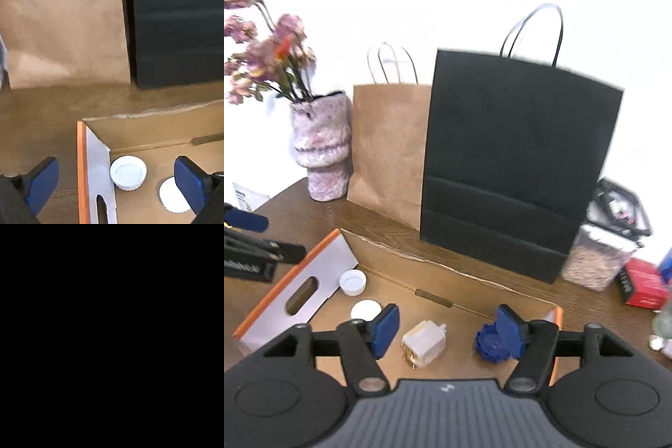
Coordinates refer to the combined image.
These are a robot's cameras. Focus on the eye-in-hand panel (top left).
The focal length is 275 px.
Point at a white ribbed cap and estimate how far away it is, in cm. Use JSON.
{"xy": [128, 171], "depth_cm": 30.6}
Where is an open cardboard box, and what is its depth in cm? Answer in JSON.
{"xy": [192, 110], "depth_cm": 31.1}
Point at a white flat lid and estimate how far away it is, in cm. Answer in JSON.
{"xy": [171, 200], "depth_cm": 27.5}
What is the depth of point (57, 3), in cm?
36.8
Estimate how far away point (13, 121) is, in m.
0.397
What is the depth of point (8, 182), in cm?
9.4
